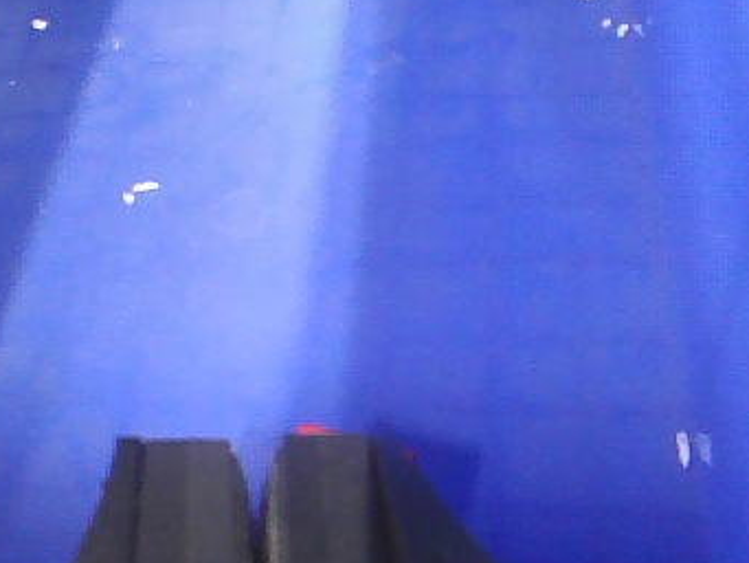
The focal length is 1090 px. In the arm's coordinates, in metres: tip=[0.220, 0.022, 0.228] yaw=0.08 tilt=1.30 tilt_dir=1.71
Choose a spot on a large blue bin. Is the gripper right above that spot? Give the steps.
Large blue bin: pixel (42, 93)
Spot straight below the gripper: (254, 489)
Offset right in the picture ≈ -0.125 m
Offset up in the picture ≈ 0.365 m
Picture right, in the arm's axes = (cos(yaw), sin(yaw)) = (cos(0.08), sin(0.08)) = (0.997, 0.080)
Picture up, in the arm's axes = (-sin(yaw), cos(yaw)) = (-0.080, 0.997)
Move = offset right * picture right + offset up * picture up = -0.125 * (0.997, 0.080) + 0.365 * (-0.080, 0.997) = (-0.154, 0.354) m
Goal = tip + move = (0.220, 0.022) + (-0.154, 0.354) = (0.066, 0.376) m
Length of the move = sqrt((-0.154)^2 + 0.354^2) = 0.386 m
Lined up (within 0.02 m)? 0.386 >= 0.02, so no
